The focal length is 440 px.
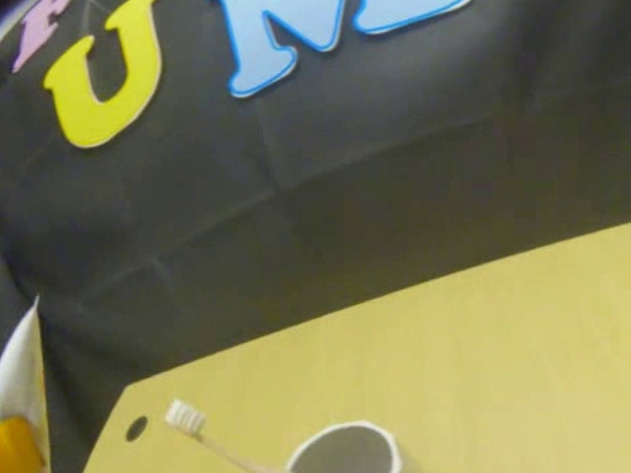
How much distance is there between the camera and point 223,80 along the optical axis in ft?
2.002

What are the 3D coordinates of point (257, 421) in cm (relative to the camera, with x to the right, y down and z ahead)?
(-8.4, 22.8, 45.6)

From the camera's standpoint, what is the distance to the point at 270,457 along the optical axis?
38.9 centimetres

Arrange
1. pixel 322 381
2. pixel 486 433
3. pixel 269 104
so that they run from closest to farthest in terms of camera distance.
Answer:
pixel 486 433 → pixel 322 381 → pixel 269 104

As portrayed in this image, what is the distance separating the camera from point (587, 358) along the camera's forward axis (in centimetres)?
29.5

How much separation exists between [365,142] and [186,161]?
296 millimetres

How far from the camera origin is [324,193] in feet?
1.996

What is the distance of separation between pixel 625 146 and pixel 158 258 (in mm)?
766

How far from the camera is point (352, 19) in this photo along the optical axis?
20.68 inches

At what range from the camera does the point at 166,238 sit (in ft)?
2.374

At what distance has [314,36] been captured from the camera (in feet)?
1.802

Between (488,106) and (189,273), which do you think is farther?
(189,273)

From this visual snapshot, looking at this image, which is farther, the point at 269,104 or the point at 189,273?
the point at 189,273

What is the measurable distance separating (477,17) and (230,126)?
0.373m

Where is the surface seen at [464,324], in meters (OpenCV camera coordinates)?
(0.161, 0.109, 0.434)

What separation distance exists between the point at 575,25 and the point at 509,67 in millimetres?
117

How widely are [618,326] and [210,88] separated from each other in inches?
25.85

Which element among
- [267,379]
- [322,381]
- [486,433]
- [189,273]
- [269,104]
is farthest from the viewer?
[189,273]

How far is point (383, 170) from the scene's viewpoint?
573 millimetres

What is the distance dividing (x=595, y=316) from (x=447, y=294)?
0.669 feet

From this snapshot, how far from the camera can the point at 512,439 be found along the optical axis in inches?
10.35

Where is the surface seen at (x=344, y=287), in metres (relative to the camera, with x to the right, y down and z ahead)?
(0.045, 0.087, 0.647)

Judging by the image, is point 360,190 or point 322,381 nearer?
point 322,381
